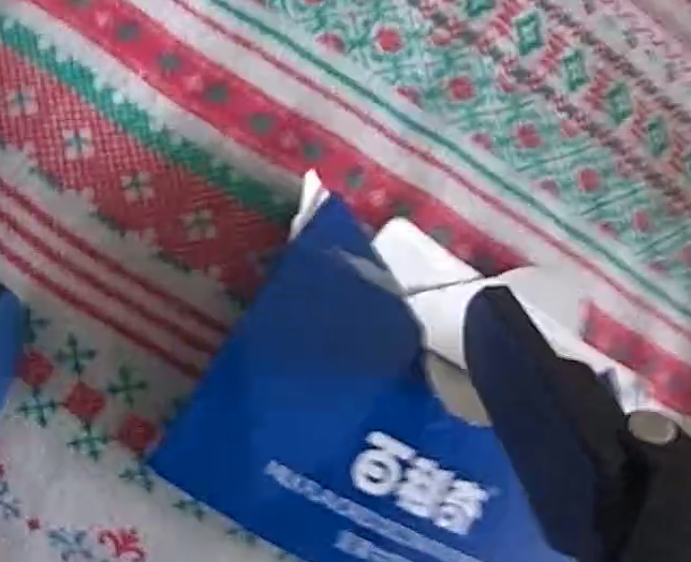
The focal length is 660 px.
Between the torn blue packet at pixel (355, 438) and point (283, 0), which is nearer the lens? The torn blue packet at pixel (355, 438)
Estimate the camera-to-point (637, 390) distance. 0.159 m
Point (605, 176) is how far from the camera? 0.169 m
